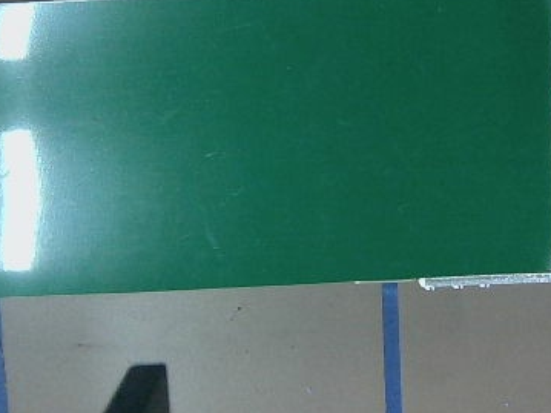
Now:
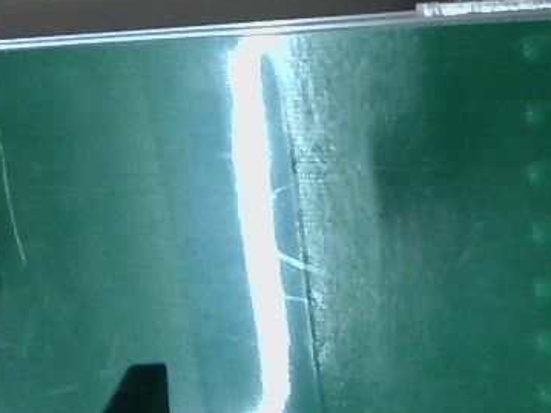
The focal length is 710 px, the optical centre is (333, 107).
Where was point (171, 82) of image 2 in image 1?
[163, 22]
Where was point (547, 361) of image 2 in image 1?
[366, 167]
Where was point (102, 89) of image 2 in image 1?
[116, 28]
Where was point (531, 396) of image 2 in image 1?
[359, 188]
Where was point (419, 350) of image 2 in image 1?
[301, 168]
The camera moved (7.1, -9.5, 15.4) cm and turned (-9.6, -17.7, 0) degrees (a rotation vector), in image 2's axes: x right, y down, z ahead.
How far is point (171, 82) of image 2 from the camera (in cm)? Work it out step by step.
Match in image 1: (163, 22)
Lens distortion: small
Without the rotation = (163, 22) rotated by (9.6, 17.7, 0) degrees = (384, -99)
Parallax in x = 384 - 171 = 213 px
Pixels from centre = 384 - 333 = 51 px
Depth = (focal length × move right - pixels from centre × move ahead) / parallax = (710 × 7.1 - 51 × 15.4) / 213 = (5041 - 785.4) / 213 = 4255.6 / 213 = 20.0 cm
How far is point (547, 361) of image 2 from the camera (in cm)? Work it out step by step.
Match in image 1: (366, 167)
Lens distortion: small
Without the rotation = (366, 167) rotated by (9.6, 17.7, 0) degrees = (597, 47)
Parallax in y = 47 - 361 = -314 px
Pixels from centre = 47 - 107 = -60 px
Depth = (focal length × move down - pixels from centre × move ahead) / parallax = (710 × (-9.5) - (-60) × 15.4) / (-314) = (-6745 - (-924)) / (-314) = -5821 / (-314) = 18.5 cm
